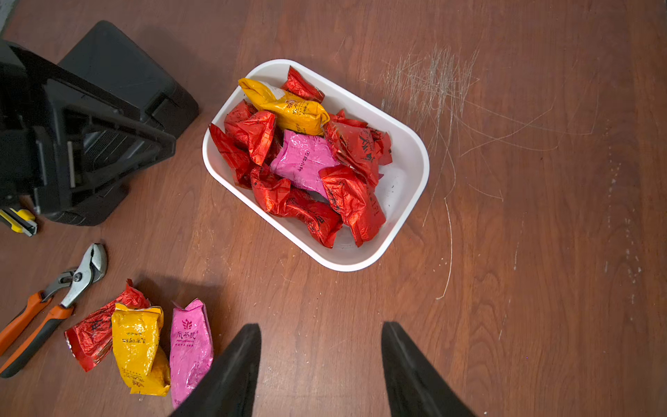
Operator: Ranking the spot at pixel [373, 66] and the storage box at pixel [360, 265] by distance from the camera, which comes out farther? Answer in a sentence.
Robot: The spot at pixel [373, 66] is the more distant one.
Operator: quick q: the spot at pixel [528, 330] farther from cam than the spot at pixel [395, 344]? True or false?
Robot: true
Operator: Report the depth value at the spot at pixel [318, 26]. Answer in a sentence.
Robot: It's roughly 14.6 inches from the lens.
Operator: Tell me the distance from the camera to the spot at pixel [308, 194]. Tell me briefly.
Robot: Somewhere near 11.5 inches.
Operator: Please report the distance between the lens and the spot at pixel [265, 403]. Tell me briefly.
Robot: 10.8 inches, roughly.
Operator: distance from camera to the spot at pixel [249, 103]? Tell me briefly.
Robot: About 11.4 inches.
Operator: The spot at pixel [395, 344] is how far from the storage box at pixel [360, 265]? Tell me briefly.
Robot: Roughly 5.6 inches.
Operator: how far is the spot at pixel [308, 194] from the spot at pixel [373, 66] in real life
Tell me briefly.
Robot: Somewhere around 8.2 inches.
